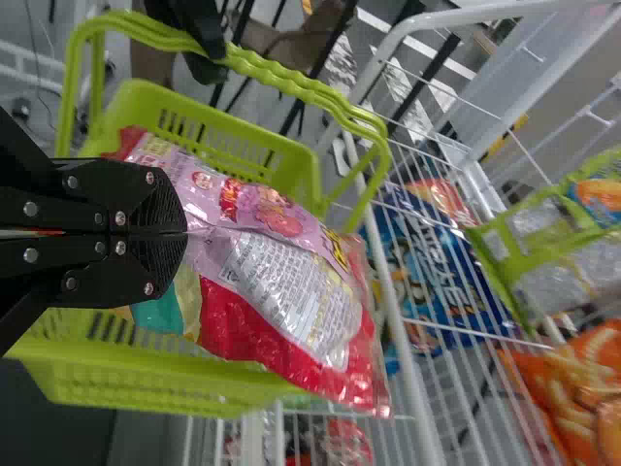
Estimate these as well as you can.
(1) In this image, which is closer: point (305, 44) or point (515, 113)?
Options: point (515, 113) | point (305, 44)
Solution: point (515, 113)
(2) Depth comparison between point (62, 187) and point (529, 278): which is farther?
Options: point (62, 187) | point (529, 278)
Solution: point (529, 278)
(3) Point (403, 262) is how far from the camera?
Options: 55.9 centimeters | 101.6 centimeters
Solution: 55.9 centimeters
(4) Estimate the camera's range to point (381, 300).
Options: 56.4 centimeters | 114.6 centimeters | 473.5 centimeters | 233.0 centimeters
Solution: 56.4 centimeters
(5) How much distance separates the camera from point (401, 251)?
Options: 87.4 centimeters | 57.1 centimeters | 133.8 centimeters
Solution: 57.1 centimeters
